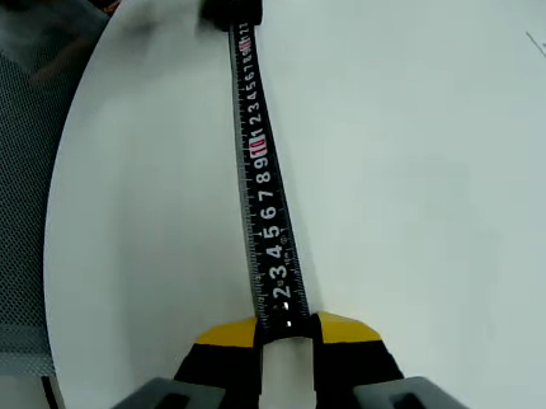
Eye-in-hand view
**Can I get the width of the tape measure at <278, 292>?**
0.025 meters

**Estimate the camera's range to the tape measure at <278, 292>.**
0.120 meters

